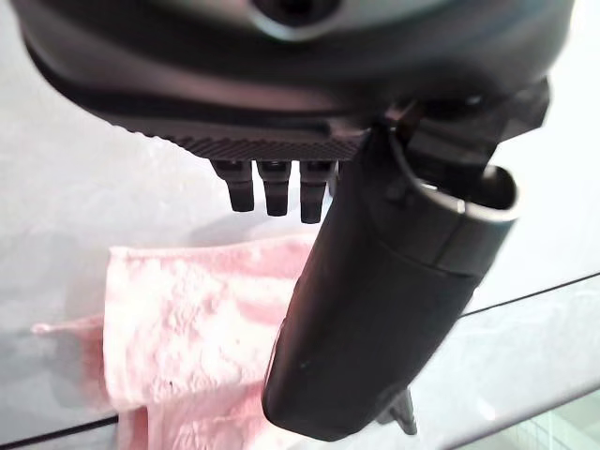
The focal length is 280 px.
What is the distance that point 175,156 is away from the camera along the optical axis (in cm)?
36.7

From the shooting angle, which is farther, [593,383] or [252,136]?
[593,383]

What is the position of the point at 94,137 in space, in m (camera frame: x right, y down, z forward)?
(-0.254, -0.122, 0.349)

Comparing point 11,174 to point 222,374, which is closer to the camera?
point 222,374

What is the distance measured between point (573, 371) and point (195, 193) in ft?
2.357

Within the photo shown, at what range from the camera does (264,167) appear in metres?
0.149

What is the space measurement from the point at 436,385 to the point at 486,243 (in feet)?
1.705

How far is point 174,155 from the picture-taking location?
36.7cm

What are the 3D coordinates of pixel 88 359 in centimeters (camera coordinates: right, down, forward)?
(-27.3, 15.8, 36.5)

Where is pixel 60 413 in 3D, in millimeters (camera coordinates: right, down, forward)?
(-313, 231, 366)

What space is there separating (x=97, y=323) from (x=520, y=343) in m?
0.653

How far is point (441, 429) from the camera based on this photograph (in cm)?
48.1

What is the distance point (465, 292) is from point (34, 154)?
18.24 inches

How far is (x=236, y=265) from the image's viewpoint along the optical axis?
1.074 ft

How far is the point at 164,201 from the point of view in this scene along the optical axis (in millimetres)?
368

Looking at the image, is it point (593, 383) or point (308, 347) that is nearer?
point (308, 347)

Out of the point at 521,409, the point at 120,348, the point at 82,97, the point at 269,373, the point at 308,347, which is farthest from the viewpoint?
the point at 521,409

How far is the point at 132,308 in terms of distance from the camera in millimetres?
296

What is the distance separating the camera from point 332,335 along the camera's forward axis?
0.076m

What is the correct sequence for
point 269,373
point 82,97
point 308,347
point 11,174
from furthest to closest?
point 11,174 > point 269,373 > point 308,347 > point 82,97

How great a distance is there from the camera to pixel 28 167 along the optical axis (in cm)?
33.8

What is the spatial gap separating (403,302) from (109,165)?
404mm

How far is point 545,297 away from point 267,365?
0.493 m
